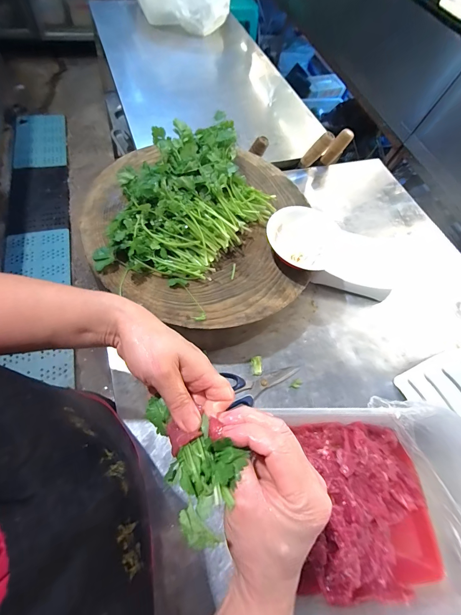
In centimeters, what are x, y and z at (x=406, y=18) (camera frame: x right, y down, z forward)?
(65.5, -110.0, 106.6)

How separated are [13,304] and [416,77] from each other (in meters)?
1.56

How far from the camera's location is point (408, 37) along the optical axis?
110.0 cm

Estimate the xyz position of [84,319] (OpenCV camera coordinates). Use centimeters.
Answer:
(-13.8, 0.8, 26.2)

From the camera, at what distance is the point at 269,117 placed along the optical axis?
2.555ft

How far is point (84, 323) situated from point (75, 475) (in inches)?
4.67

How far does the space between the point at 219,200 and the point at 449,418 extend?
0.43 metres

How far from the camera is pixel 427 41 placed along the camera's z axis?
1041 millimetres

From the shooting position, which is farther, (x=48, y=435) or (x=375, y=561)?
(x=375, y=561)

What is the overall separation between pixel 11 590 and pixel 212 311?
0.32 m

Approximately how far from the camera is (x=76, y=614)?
6.71 inches

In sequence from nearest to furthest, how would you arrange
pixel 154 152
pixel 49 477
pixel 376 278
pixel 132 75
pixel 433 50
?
pixel 49 477 → pixel 154 152 → pixel 376 278 → pixel 132 75 → pixel 433 50

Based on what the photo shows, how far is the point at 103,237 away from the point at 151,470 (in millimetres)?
349

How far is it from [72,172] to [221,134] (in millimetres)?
1435

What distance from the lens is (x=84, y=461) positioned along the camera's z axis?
0.763 ft

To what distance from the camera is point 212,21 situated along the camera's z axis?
911mm

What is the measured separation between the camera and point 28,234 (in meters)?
1.30

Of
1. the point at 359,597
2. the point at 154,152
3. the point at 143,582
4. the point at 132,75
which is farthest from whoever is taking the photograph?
the point at 132,75

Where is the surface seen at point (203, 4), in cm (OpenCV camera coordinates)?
(-9.3, -101.0, 85.4)

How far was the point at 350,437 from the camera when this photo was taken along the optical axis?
453mm

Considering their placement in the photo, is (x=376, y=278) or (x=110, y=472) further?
(x=376, y=278)

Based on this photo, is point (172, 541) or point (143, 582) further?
point (172, 541)

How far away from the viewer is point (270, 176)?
562mm
